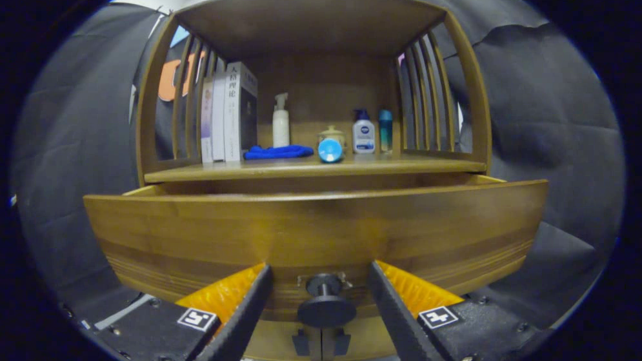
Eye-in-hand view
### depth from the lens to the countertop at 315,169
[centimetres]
~24.0 cm.

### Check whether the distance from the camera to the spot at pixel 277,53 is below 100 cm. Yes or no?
Yes.

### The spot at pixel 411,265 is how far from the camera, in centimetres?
~14.4 cm.

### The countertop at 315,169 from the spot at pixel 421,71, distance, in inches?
~16.1 in.

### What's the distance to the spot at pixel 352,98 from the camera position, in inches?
~21.9 in.

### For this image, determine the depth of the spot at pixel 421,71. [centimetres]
~38.9 cm.

